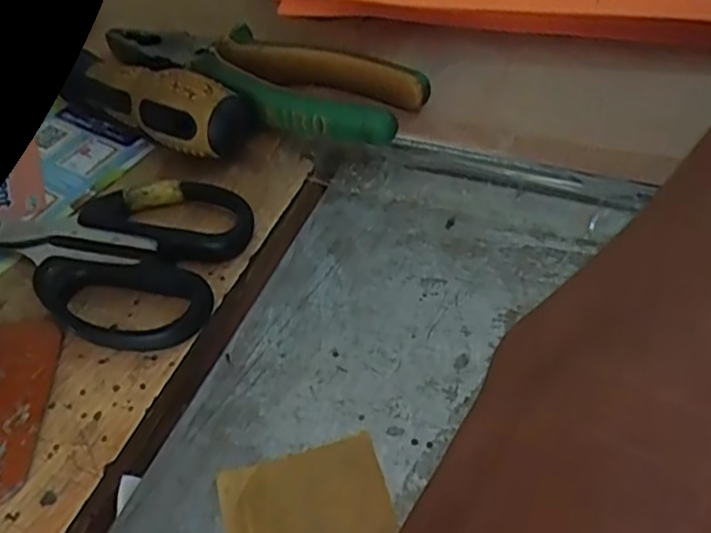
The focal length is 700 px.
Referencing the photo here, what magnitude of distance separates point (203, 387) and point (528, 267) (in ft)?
0.40

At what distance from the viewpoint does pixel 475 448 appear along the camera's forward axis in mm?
131

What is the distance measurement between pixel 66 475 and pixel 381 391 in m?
0.10

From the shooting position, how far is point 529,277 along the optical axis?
247 mm

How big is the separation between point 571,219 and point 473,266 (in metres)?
0.04

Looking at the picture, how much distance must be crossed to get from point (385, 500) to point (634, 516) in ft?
0.34

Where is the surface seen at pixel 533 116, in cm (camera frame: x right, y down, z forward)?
(7.4, -6.2, 28.8)

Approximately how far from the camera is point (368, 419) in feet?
0.71

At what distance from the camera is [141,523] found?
0.661 feet

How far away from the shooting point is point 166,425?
225 mm

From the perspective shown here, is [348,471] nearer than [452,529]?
No

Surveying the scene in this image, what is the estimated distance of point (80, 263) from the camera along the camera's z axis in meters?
0.26

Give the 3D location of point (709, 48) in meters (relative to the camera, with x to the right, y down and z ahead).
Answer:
(0.159, -0.098, 0.313)

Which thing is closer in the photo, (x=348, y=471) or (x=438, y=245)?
(x=348, y=471)

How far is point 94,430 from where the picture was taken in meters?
0.22

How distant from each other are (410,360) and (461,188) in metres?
0.08

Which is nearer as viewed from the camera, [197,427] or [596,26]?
[197,427]

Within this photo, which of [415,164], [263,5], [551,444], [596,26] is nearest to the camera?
[551,444]

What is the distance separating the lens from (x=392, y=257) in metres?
0.26

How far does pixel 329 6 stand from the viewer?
35.3 cm

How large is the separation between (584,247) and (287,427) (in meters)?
0.12

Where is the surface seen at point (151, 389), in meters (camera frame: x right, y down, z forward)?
(-0.067, 0.040, 0.229)

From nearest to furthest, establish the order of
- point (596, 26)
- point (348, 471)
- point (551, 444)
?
point (551, 444) → point (348, 471) → point (596, 26)
